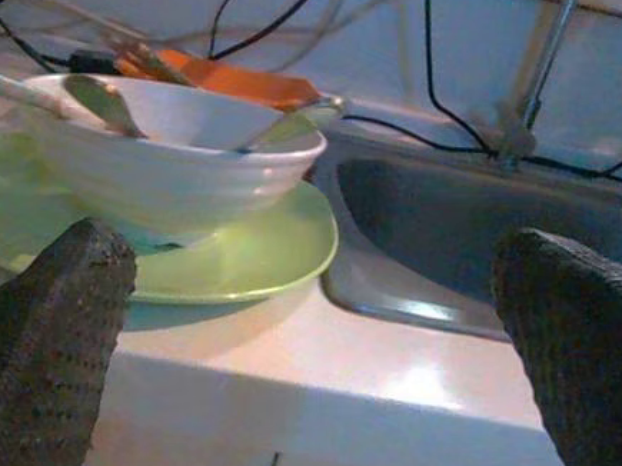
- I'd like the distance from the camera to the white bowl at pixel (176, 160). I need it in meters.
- 0.236 m
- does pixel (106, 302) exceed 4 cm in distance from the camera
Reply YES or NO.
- YES
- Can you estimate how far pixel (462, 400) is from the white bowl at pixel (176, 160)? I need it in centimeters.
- 15.7 cm
